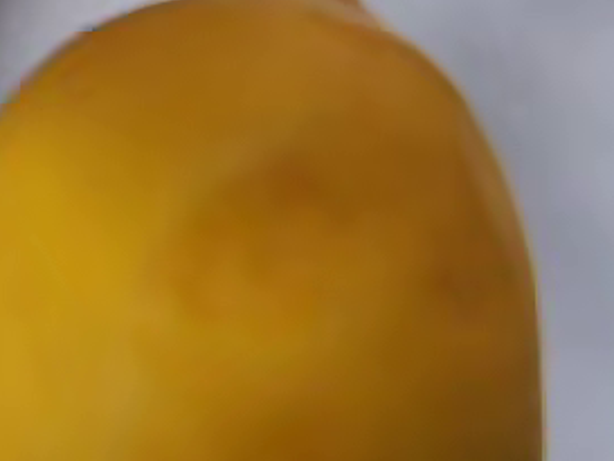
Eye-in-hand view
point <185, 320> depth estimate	7.6 centimetres
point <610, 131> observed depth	22.1 centimetres
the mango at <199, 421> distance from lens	7.6 centimetres
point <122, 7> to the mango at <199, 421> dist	15.1 centimetres
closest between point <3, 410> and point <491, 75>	Point <3, 410>
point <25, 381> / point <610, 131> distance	16.5 centimetres
